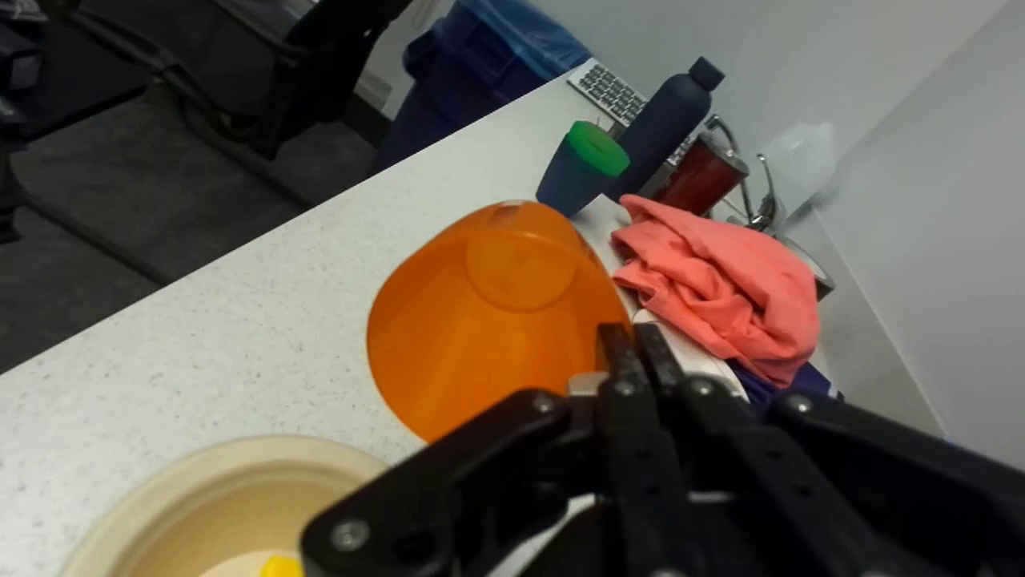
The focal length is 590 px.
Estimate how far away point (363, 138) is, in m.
2.311
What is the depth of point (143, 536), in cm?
19.4
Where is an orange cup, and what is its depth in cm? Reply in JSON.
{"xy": [492, 305], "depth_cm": 19.0}
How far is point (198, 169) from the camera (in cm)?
167.0
